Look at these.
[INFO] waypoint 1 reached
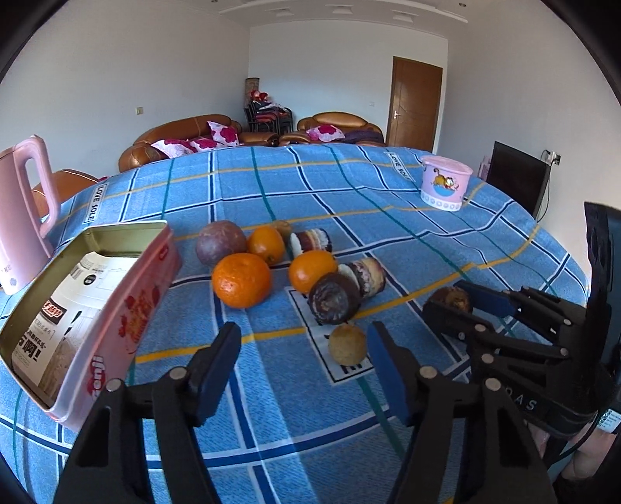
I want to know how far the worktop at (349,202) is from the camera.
~34.5 cm
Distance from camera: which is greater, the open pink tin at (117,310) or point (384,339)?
The open pink tin at (117,310)
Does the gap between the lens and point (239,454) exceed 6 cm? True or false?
True
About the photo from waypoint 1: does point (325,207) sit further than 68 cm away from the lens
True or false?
False
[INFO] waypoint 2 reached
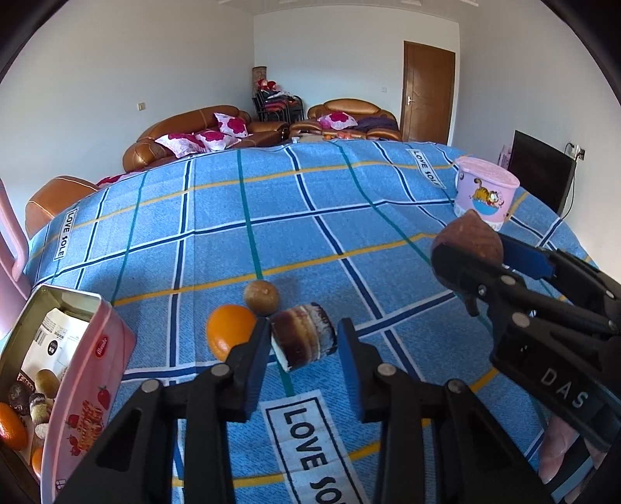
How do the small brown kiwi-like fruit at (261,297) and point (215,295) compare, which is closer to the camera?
The small brown kiwi-like fruit at (261,297)
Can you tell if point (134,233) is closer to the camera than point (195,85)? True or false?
True
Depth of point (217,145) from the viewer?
~204.3 cm
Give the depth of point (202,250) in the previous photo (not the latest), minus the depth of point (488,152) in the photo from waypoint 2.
-203.2 cm
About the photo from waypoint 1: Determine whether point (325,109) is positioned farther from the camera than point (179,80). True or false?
True
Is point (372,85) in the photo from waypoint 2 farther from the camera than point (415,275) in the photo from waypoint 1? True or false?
True
